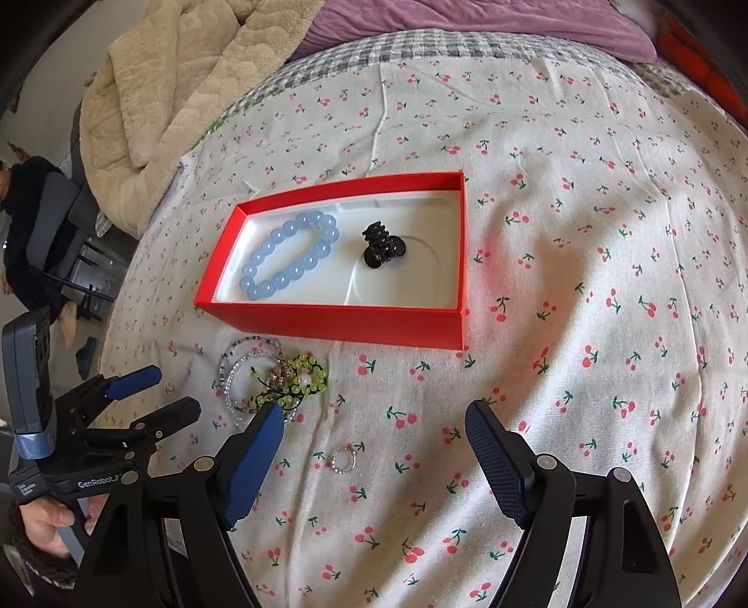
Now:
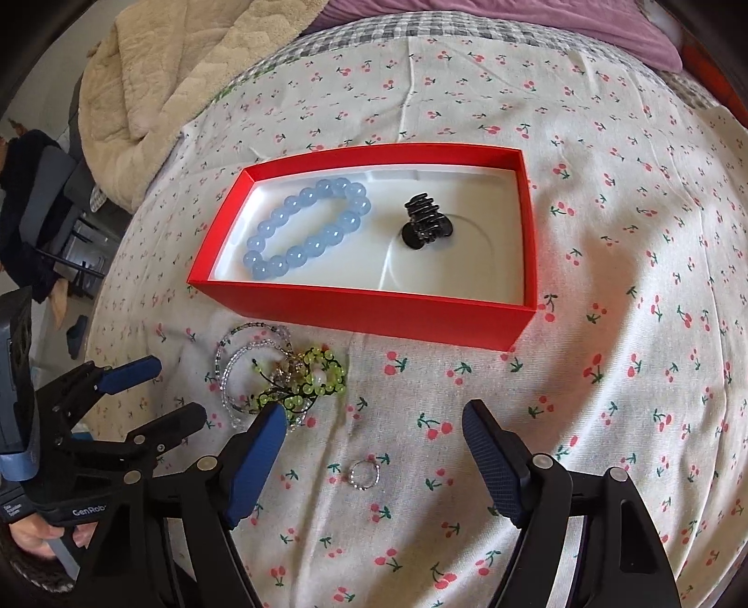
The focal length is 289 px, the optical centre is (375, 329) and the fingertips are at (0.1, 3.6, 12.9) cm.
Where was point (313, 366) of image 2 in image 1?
[300, 370]
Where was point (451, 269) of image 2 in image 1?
[403, 283]
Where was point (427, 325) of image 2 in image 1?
[385, 331]
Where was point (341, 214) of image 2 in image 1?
[315, 243]
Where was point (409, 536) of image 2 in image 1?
[382, 514]
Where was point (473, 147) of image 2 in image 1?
[423, 174]
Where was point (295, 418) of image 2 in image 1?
[287, 415]
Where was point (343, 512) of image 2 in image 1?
[327, 494]
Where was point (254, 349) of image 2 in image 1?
[252, 358]
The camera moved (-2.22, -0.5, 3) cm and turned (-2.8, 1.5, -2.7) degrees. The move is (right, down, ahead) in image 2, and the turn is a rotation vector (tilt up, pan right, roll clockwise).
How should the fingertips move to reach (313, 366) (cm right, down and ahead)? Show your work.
Same point in image 1: (300, 370)
Lens distortion: small
With the camera's turn undone = (300, 370) rotated by (2.8, -1.5, 2.7) degrees = (291, 352)
Shift in x = 291 - 313 = -22 px
Pixels from centre = 291 - 375 = -84 px
Depth = (focal length * move right - pixels from centre * move ahead) / shift = (289 * (-2.22) - (-84) * 3) / (-22) = (-641.58 - (-252)) / (-22) = -389.58 / (-22) = 17.7 cm
Right of the camera = (x - centre x) * depth / focal length = (313 - 375) * 17.7 / 289 = -3.8 cm
Down from the camera = (y - centre y) * depth / focal length = (366 - 329) * 17.7 / 289 = 2.3 cm
From the fingertips = (right, down, depth) - fingertips = (-3.8, 2.3, 17.7) - (0.1, 3.6, 12.9) = (-3.9, -1.3, 4.8) cm
Between the fingers? no
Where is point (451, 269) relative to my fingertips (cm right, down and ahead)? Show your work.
Same point in image 1: (403, 283)
Lens distortion: small
With the camera's turn undone = (403, 283) rotated by (2.8, -1.5, 2.7) degrees = (398, 270)
Shift in x = 398 - 451 = -53 px
Pixels from centre = 398 - 375 = 23 px
Depth = (focal length * move right - pixels from centre * move ahead) / shift = (289 * (-2.22) - 23 * 3) / (-53) = (-641.58 - 69) / (-53) = -710.58 / (-53) = 13.4 cm
Right of the camera ~ 3.7 cm
Down from the camera ~ -2.9 cm
From the fingertips = (right, down, depth) - fingertips = (3.7, -2.9, 13.4) - (0.1, 3.6, 12.9) = (3.6, -6.5, 0.5) cm
Between the fingers? no
